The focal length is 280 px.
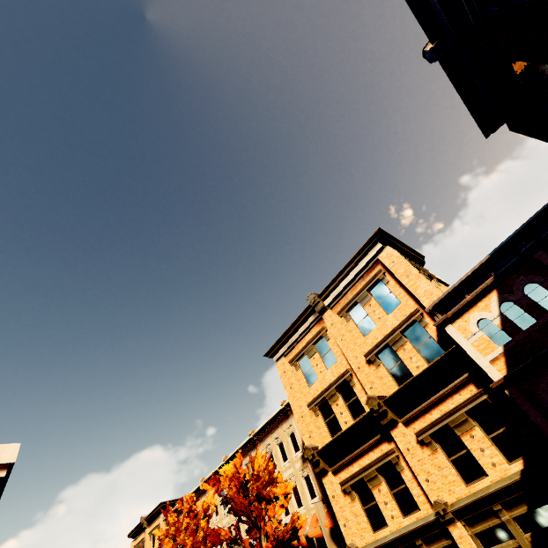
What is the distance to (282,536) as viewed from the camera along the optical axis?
1456cm

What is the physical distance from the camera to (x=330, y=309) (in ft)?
58.1

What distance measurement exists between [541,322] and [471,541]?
7.99 metres

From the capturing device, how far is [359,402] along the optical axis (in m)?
14.7

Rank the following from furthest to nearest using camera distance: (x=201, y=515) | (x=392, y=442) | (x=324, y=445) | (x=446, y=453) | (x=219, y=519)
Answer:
(x=219, y=519) → (x=201, y=515) → (x=324, y=445) → (x=392, y=442) → (x=446, y=453)

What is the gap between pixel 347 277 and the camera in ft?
55.7

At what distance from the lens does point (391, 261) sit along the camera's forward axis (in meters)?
15.1

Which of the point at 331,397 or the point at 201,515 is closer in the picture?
the point at 331,397

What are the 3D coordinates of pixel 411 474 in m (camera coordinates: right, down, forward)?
(5.86, 8.55, 12.07)

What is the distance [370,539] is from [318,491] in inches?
302

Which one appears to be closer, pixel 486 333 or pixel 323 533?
pixel 486 333

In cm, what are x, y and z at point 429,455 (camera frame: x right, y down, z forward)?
(646, 754, 1172)

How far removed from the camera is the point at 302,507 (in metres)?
20.3

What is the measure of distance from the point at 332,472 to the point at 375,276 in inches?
419

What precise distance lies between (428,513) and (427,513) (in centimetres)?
4

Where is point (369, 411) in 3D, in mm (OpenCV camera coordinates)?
(4566, 6516, 13439)

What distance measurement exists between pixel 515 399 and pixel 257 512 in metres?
13.3

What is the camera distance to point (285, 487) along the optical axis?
1546 cm

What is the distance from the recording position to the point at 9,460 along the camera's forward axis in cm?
988

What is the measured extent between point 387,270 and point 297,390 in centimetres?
926

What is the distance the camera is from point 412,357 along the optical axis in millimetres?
13233

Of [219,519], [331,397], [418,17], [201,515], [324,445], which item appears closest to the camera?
[418,17]
